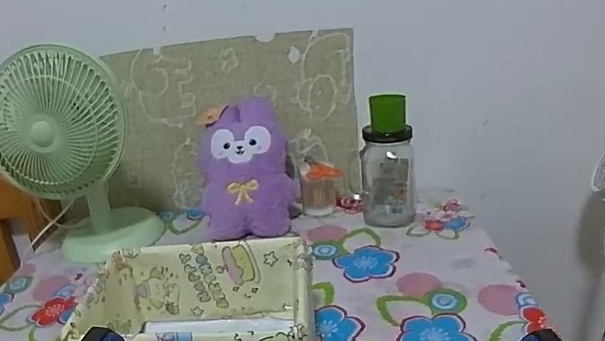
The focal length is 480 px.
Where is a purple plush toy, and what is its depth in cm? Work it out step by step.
Location: (247, 188)
Edge pixels: (201, 171), (285, 164)
Size in the image = sqrt((285 - 201)^2 + (171 - 164)^2) = 84 px
Actual size ≈ 12.9 cm
Distance from the camera = focal length * actual size / size in the image = 480 * 12.9 / 84 = 73.7 cm
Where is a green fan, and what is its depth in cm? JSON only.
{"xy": [52, 110], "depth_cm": 54.0}
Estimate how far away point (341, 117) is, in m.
0.793
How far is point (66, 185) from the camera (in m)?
0.592
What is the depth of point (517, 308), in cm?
48.5
